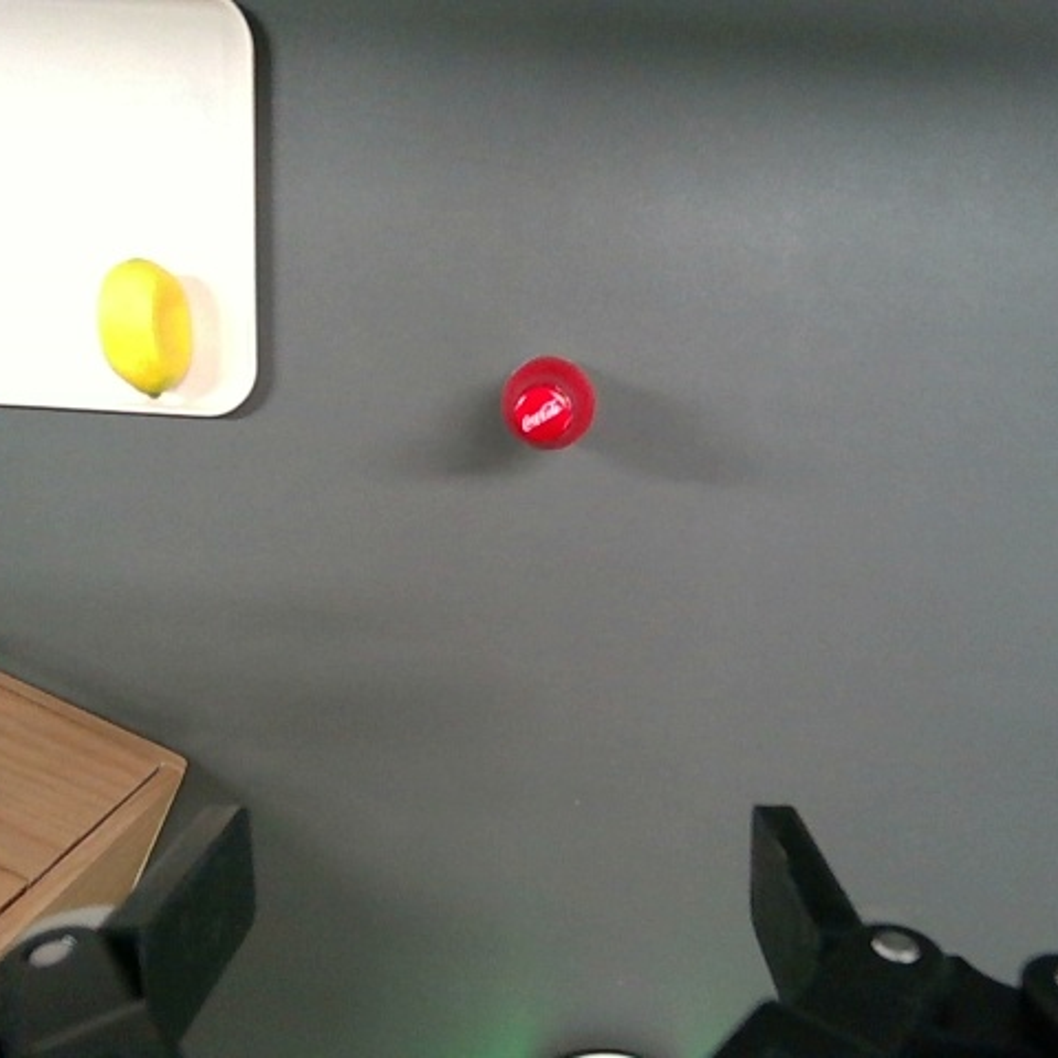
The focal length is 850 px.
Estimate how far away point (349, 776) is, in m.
0.629
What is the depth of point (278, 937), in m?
0.657
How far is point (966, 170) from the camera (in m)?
0.537
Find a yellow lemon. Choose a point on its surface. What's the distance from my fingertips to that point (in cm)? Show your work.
Where the fingertips would meet: at (492, 822), depth ≈ 15.5 cm
Yellow lemon: at (146, 320), depth ≈ 51.4 cm
Ahead = object depth − fingertip depth = 51.4 − 15.5 = 35.9 cm
Right of the fingertips ≈ -23.3 cm
Down from the fingertips ≈ -18.1 cm
Total distance = √(ahead² + right² + down²) = √(35.9² + (-23.3)² + (-18.1)²) = 46.5 cm
